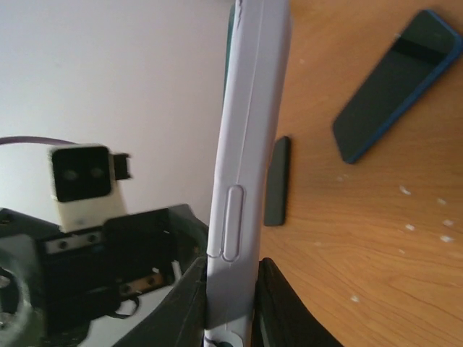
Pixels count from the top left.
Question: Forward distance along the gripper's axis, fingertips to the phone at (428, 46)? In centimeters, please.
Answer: 19 centimeters

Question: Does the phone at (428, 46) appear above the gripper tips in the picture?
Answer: yes

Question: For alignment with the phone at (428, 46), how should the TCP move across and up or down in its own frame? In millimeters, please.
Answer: 161 millimeters right, then 58 millimeters up

